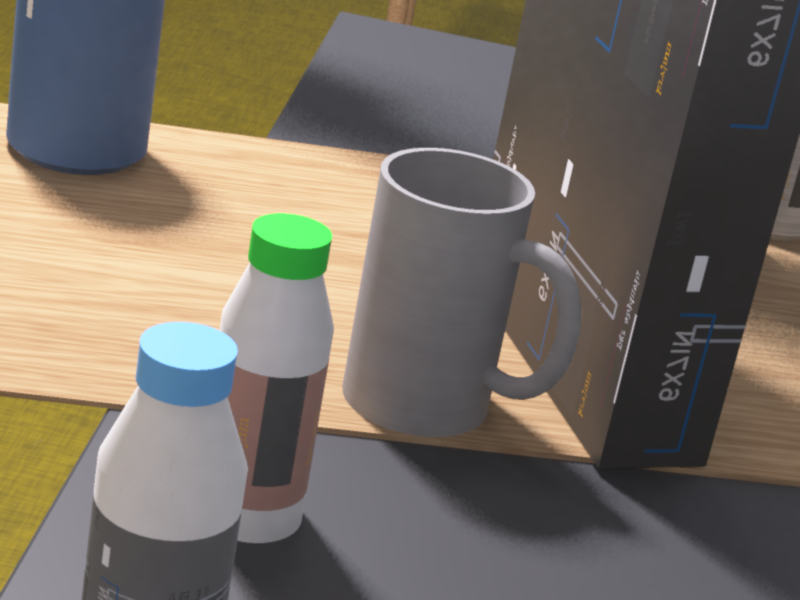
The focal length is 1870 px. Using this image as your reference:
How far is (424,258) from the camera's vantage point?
78.4cm

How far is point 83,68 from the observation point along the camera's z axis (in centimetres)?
97.4

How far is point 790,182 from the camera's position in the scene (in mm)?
1066

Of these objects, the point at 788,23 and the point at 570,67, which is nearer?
the point at 788,23

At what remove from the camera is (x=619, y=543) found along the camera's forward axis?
0.776m

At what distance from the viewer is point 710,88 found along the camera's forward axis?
0.744 meters

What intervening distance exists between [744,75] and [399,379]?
7.71 inches

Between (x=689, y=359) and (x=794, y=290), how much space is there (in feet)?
0.798

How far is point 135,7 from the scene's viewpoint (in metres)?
0.969

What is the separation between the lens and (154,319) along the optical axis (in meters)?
0.876

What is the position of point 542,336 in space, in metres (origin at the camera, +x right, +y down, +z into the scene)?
(0.067, 0.017, 0.881)

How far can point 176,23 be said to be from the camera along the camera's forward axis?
3.263 meters

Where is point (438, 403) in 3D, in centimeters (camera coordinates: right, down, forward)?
(1.7, 4.5, 81.4)

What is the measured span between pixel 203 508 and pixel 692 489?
0.312m

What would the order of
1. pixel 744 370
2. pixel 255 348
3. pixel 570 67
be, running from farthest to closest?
pixel 744 370 → pixel 570 67 → pixel 255 348

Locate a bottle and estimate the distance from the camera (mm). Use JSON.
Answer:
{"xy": [170, 475], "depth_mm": 572}

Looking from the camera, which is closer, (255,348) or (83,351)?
(255,348)

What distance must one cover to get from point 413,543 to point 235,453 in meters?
0.180
